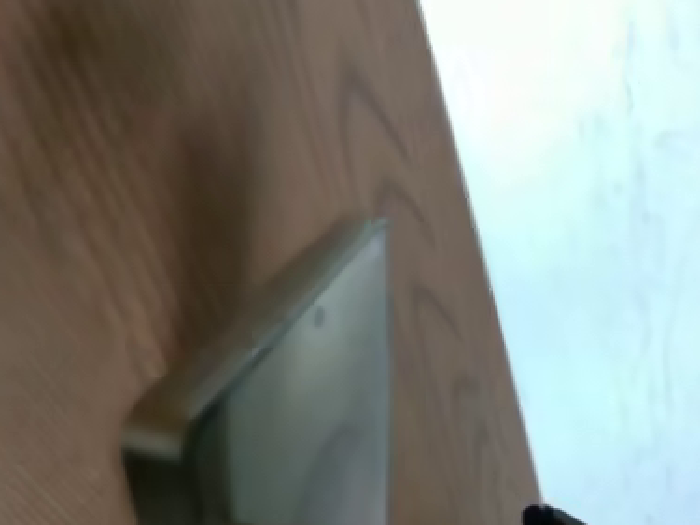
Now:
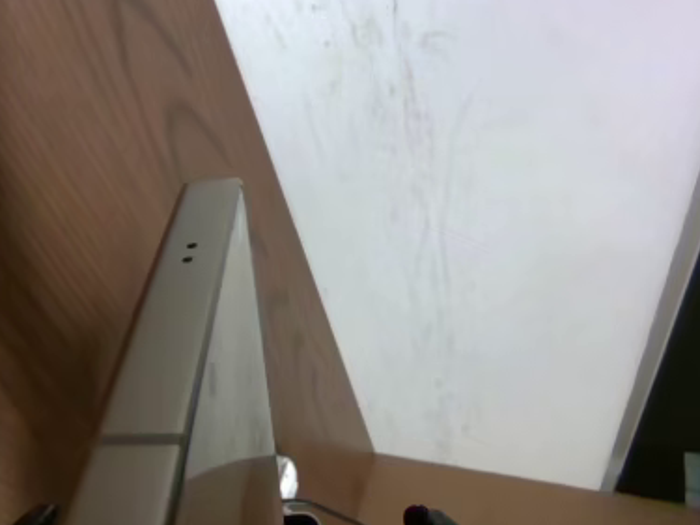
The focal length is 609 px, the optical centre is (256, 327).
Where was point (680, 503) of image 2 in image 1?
out of view
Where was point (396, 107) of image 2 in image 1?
[621, 205]
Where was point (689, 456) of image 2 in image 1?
out of view
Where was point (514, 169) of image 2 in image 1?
out of view
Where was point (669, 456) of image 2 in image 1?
out of view
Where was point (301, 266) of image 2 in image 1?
[499, 357]
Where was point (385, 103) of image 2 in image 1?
[609, 200]
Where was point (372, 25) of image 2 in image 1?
[600, 121]
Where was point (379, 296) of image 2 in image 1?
[584, 403]
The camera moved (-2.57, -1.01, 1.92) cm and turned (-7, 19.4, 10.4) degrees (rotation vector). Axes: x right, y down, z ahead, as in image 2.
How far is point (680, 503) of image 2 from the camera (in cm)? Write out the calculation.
In image 1: out of view, so can't triangulate
Estimated depth ~ 90.4 cm
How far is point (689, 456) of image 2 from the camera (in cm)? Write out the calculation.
In image 1: out of view, so can't triangulate
Estimated depth ~ 95.2 cm
